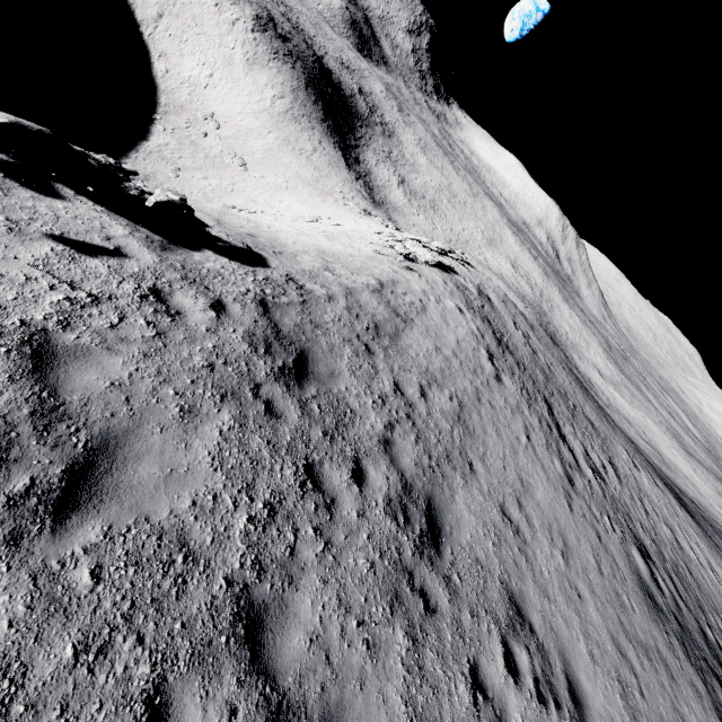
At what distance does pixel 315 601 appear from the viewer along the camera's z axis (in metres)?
4.75

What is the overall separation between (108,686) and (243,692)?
1276mm

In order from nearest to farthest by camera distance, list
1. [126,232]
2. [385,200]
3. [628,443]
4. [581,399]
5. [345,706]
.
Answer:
[345,706] → [126,232] → [581,399] → [628,443] → [385,200]

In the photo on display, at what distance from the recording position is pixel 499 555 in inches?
313

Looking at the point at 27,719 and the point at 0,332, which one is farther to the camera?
the point at 0,332

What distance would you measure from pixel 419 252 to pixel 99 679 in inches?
875

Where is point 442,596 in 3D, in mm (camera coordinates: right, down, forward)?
(1412, 4060, 6230)

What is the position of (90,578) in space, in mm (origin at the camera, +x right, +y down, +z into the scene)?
(-2620, 2105, 3500)

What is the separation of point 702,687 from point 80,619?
16.2 metres

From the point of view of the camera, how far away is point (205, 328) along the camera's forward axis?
20.9 ft

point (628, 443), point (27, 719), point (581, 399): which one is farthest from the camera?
point (628, 443)

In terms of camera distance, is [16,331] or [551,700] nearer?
[16,331]

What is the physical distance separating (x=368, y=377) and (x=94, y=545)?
6.14 m

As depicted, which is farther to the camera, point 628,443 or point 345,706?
point 628,443

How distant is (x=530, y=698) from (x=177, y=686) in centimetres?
599

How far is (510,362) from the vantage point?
18016mm

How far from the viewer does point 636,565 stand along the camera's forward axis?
12898 millimetres

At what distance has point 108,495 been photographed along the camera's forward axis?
3990 millimetres

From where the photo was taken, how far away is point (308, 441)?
20.8 feet

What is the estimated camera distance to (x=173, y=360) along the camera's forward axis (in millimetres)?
5547

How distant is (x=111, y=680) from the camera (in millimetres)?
3189

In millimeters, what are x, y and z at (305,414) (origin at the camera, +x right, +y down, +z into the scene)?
(-1033, 992, 6680)

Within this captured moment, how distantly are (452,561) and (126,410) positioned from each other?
617cm
